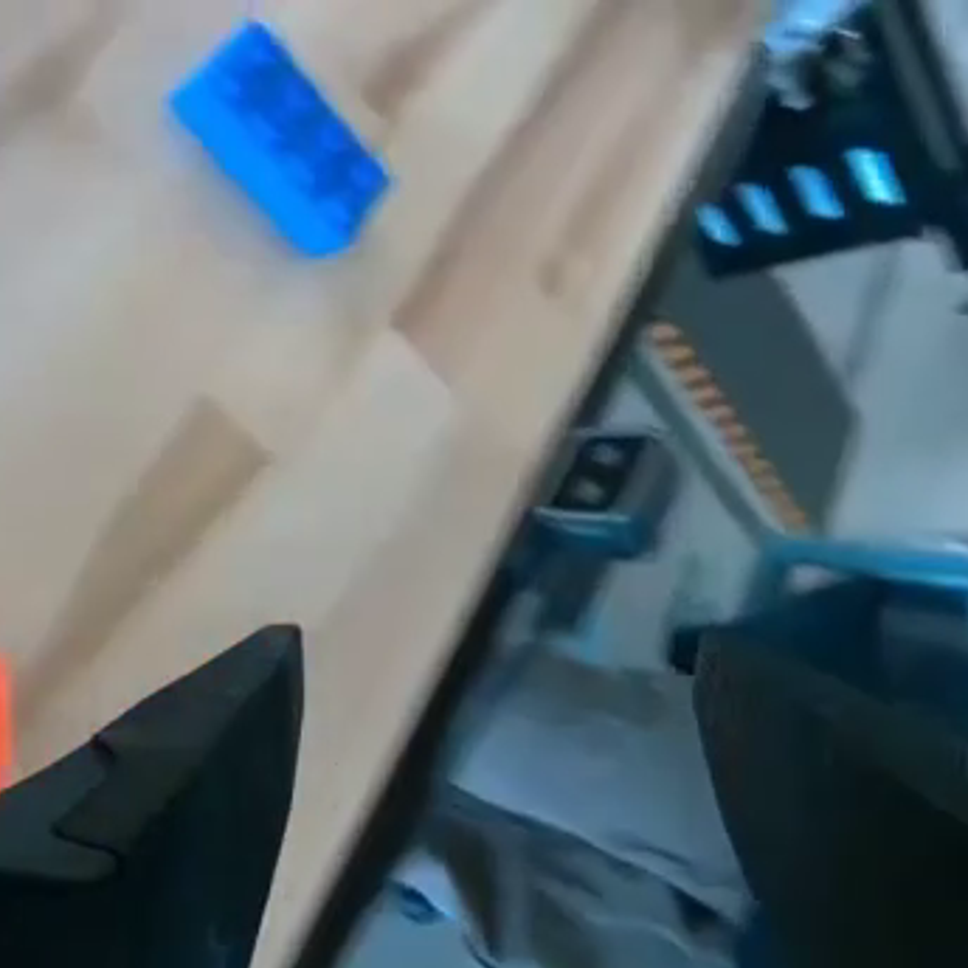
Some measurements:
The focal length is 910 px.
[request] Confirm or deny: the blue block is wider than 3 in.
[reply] No
